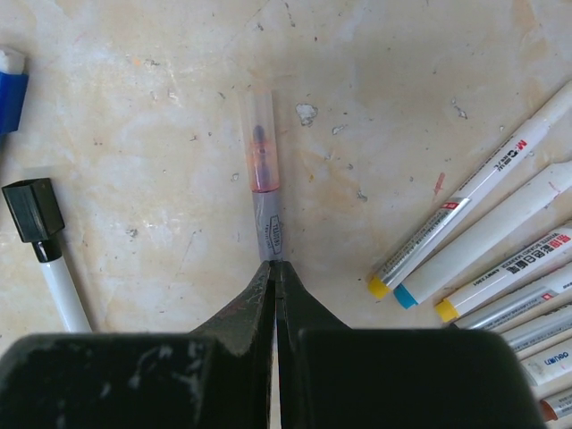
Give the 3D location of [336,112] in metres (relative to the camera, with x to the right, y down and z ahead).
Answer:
(0.021, -0.043, 0.142)

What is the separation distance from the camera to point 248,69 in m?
0.134

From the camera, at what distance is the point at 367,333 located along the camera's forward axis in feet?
0.113

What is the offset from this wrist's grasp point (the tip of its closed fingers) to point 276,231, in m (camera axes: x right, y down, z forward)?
(0.000, -0.014, 0.003)

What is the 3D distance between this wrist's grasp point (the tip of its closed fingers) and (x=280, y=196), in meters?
0.030

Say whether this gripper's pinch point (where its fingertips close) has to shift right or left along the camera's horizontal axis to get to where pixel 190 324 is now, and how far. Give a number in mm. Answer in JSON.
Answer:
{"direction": "left", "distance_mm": 43}

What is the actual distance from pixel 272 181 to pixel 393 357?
117 millimetres

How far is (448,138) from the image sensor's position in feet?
0.489

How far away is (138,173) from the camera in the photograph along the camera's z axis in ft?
0.474

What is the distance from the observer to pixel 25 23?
124 millimetres

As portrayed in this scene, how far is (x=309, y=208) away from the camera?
0.509ft

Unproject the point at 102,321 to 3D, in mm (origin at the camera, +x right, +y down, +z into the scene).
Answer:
(-88, 50, 166)

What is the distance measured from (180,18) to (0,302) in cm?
14.9

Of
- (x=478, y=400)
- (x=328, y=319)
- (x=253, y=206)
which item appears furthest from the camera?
(x=253, y=206)

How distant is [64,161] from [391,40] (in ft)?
0.454

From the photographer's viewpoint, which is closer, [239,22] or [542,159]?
[239,22]

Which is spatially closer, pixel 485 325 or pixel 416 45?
pixel 416 45

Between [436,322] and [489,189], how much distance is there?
75 mm

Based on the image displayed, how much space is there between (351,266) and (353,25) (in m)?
0.102

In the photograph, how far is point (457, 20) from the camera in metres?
0.134

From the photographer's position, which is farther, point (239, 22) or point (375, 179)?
point (375, 179)

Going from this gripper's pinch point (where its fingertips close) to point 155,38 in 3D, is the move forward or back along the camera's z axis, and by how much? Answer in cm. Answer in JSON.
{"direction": "back", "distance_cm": 2.0}

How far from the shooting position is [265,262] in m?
0.139

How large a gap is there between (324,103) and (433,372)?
4.90 inches

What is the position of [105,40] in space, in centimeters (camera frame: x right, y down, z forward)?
(-6.6, -6.5, 12.7)

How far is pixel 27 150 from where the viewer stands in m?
0.138

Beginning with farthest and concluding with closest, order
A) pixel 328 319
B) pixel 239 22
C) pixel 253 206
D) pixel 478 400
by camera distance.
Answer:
pixel 253 206 → pixel 239 22 → pixel 328 319 → pixel 478 400
